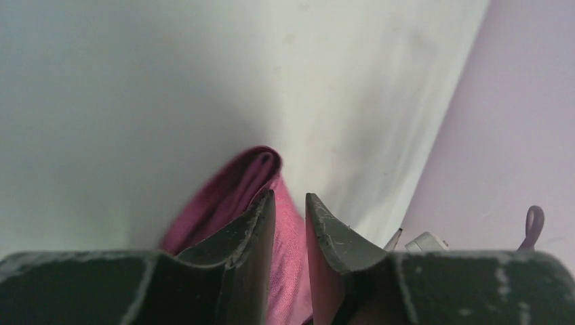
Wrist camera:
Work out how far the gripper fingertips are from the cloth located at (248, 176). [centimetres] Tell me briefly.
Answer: Right now, the cloth located at (248, 176) is 2.3cm from the gripper tips.
